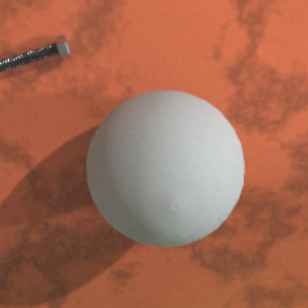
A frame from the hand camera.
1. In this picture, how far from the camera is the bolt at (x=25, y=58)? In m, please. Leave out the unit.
0.162
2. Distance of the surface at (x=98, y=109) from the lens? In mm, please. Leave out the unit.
176
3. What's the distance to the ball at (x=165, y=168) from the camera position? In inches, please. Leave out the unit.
5.5
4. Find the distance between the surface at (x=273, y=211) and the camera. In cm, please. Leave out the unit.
19.9
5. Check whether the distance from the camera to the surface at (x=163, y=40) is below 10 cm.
No
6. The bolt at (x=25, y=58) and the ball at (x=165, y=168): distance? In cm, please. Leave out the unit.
5.8
